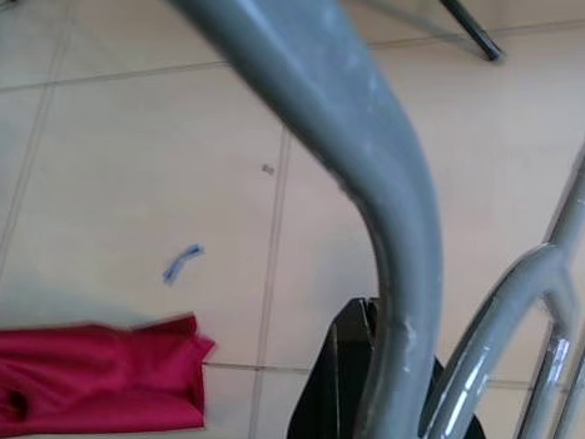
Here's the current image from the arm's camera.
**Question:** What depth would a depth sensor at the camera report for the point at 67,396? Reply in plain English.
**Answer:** The depth is 65.0 centimeters.

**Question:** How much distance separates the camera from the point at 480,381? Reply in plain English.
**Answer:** Depth: 7.1 centimeters.

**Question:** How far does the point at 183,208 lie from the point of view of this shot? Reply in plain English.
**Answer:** Roughly 88.9 centimeters from the viewpoint.

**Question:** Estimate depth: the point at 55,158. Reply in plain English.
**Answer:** Estimated at 102.5 centimeters.

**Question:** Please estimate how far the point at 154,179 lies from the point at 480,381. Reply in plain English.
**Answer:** They're about 90.0 centimeters apart.

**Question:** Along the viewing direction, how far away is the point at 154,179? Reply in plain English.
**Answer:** Close to 92.5 centimeters.

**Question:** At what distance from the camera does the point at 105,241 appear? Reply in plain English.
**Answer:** 92.8 centimeters, roughly.

